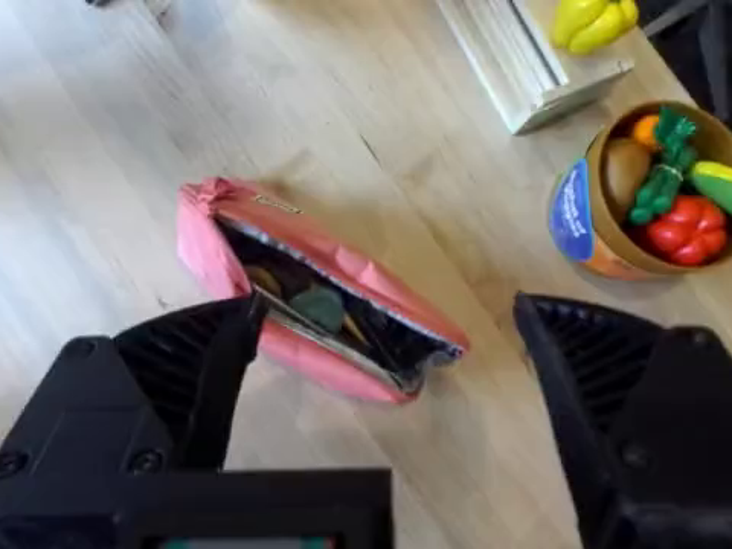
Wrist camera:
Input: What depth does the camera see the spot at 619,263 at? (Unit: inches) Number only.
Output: 16.9
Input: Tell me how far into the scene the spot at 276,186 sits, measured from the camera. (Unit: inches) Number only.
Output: 18.2
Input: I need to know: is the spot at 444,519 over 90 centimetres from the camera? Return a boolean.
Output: False
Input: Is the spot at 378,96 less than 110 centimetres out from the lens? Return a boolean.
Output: True
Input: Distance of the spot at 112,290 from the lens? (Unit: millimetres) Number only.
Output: 426
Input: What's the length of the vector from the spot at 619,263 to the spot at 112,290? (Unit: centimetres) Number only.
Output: 38.9
